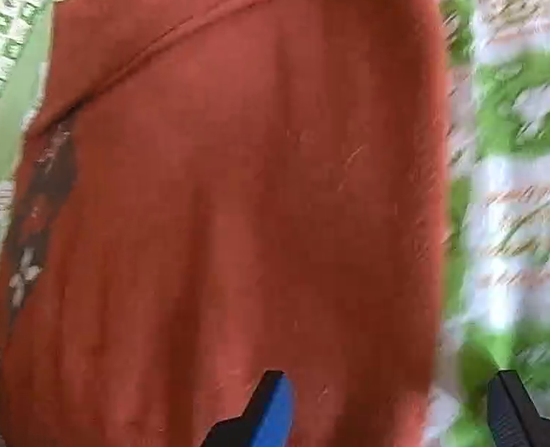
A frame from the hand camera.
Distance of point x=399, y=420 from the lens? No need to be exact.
Looks like 13 centimeters.

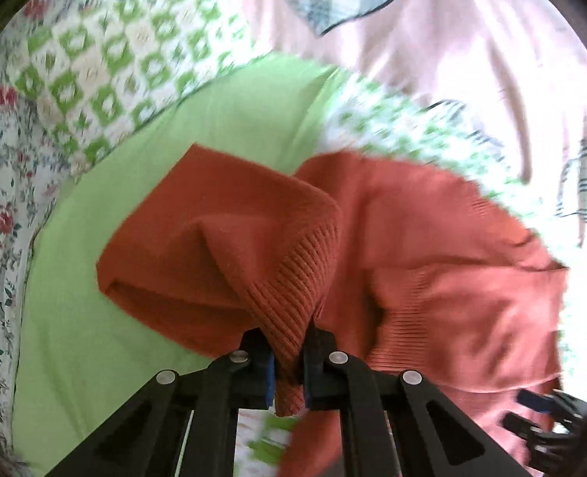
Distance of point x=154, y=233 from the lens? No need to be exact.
Looks like 16 centimeters.

